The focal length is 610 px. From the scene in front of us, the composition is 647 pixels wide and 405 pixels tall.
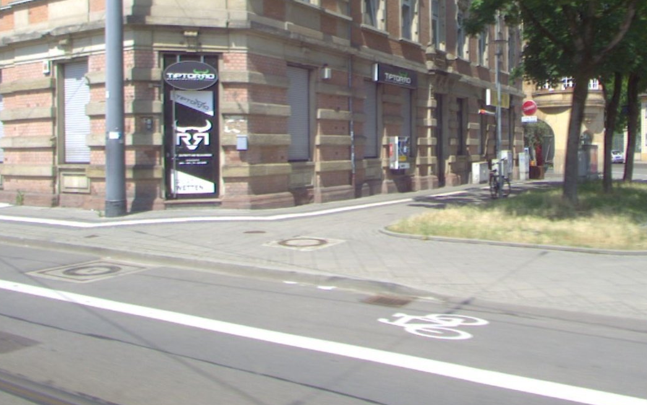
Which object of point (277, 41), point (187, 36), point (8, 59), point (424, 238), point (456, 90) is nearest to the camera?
point (424, 238)

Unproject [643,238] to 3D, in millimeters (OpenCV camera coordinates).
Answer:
(5141, 558, 9612)

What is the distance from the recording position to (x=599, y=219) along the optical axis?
11915 mm

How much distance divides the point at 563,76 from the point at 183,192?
10.4 m

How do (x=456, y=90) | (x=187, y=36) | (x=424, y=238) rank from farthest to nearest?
1. (x=456, y=90)
2. (x=187, y=36)
3. (x=424, y=238)

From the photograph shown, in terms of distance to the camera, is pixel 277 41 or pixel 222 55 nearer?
pixel 222 55

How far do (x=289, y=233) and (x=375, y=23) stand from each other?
35.3 ft

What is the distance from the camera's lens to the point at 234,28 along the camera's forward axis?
43.7 feet

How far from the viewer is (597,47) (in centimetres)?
1522

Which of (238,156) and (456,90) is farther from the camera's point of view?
(456,90)

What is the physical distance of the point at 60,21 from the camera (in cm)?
1435

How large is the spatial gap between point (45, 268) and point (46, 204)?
23.0ft

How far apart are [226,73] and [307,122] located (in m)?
3.26

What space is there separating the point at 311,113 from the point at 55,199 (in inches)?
259

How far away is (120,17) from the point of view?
1217 cm

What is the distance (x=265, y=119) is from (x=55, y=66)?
17.3 feet

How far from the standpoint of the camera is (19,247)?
1030cm

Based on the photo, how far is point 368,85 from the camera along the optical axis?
19.1 meters

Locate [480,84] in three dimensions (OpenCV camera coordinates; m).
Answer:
(7.01, -5.04, 26.49)

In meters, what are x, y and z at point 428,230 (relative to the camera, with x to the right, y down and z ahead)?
(1.83, 0.45, 10.53)

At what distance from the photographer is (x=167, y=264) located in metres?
8.73

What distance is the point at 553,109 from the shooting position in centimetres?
4103

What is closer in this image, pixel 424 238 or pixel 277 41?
pixel 424 238
